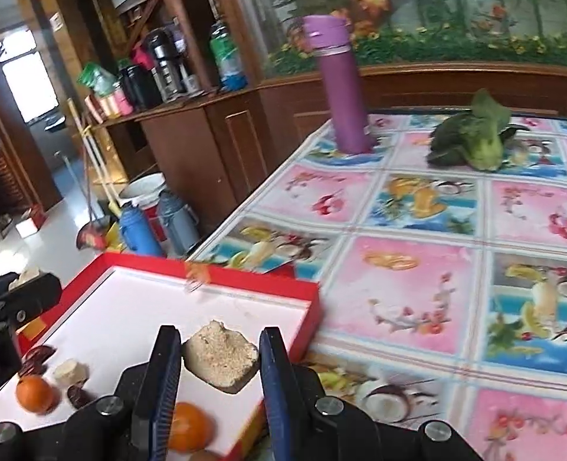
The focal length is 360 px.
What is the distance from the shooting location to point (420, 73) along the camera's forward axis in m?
1.140

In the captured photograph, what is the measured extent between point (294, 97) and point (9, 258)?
2546 mm

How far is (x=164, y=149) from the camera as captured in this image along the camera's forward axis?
1.661m

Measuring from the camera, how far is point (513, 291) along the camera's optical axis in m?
0.264

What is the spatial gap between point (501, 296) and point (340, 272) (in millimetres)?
152

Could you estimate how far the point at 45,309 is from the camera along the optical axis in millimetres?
147

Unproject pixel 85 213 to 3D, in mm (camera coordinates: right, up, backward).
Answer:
(-1633, 149, -2697)

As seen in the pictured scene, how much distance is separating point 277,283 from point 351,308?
2.65 inches

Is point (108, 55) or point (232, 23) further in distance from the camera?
point (108, 55)

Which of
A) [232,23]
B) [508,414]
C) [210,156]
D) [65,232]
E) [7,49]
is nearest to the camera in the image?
[508,414]

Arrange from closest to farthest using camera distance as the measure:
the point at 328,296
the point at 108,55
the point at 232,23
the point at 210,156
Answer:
1. the point at 328,296
2. the point at 232,23
3. the point at 210,156
4. the point at 108,55

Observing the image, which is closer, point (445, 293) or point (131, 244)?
point (445, 293)

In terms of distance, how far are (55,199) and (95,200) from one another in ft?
4.505

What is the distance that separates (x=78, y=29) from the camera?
62.54 inches

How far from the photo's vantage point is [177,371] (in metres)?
0.100

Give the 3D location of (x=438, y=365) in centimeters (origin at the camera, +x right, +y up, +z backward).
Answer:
(11.4, -9.3, -23.0)

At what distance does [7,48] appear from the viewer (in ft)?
11.470

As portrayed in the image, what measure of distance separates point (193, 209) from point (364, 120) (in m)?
1.420

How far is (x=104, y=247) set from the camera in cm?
206.5

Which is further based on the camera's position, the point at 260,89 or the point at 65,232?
the point at 65,232

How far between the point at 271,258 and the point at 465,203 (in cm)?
23.3

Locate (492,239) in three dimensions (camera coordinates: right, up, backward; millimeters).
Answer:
(213, -7, -324)

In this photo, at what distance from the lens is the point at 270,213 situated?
446 millimetres
